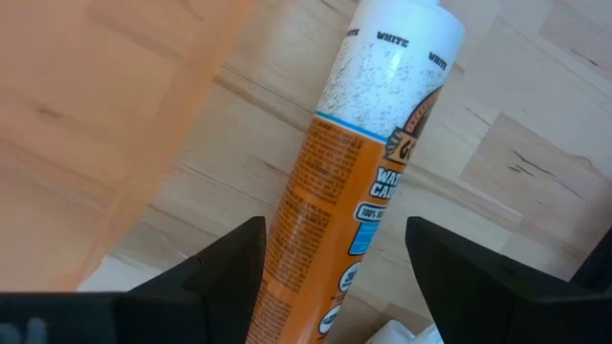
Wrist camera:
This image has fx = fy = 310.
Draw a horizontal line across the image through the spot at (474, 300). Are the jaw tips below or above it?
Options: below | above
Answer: above
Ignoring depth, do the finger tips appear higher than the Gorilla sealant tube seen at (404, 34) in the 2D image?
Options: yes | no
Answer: no
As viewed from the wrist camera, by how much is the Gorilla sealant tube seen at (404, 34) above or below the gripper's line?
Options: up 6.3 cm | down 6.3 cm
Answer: up 6.3 cm
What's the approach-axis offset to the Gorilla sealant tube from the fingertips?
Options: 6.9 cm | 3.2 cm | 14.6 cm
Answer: 3.2 cm
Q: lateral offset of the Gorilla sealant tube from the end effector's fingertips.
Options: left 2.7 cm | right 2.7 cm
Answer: right 2.7 cm
